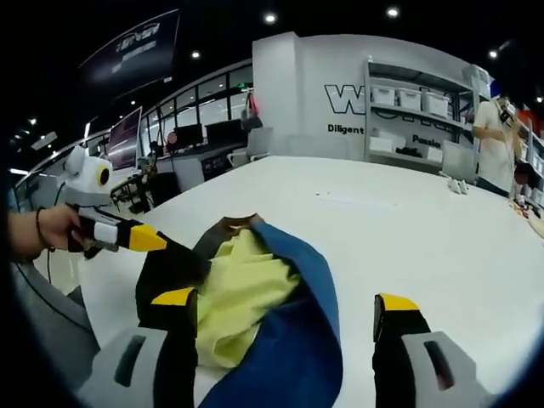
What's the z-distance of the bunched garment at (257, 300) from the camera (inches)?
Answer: 7.1 in.
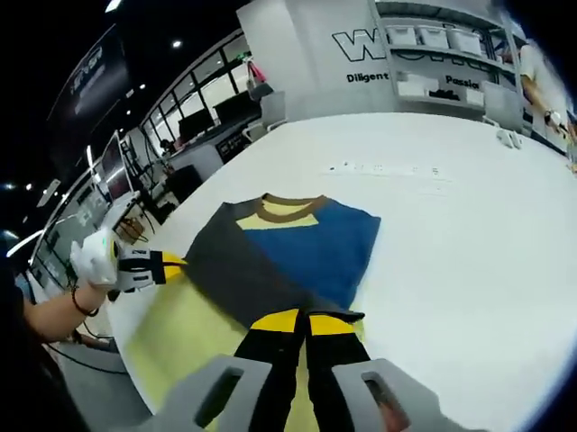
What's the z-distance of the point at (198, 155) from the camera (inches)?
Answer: 76.0 in.
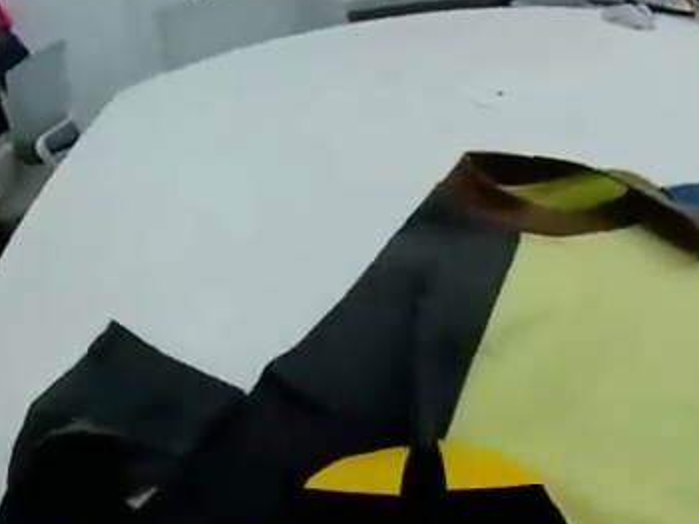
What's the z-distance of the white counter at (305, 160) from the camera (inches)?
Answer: 11.5 in.
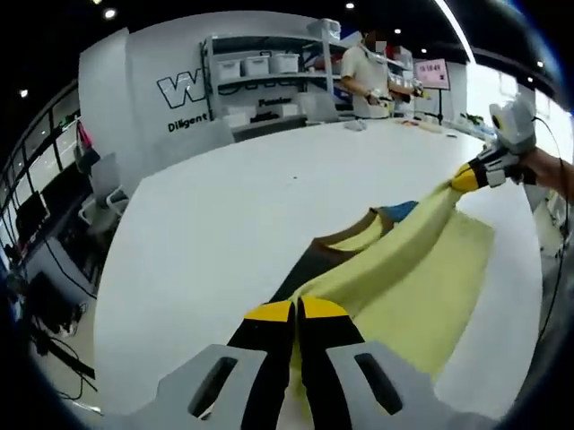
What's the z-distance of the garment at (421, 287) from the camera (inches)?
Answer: 6.1 in.
